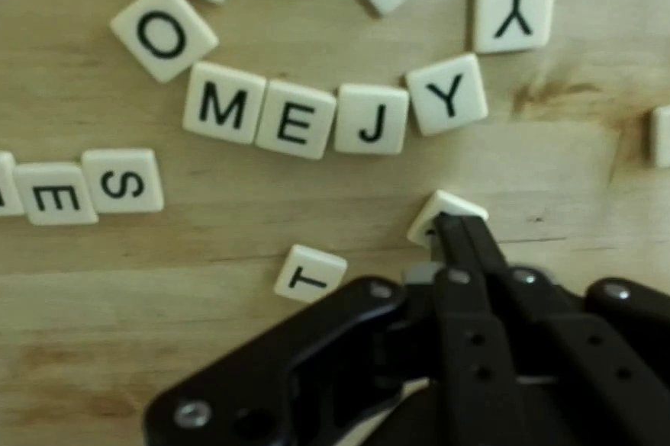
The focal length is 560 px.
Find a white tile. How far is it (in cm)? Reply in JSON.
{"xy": [158, 27], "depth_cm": 13.3}
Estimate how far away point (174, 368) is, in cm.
20.1
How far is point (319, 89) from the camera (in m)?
0.15
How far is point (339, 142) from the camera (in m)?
0.15
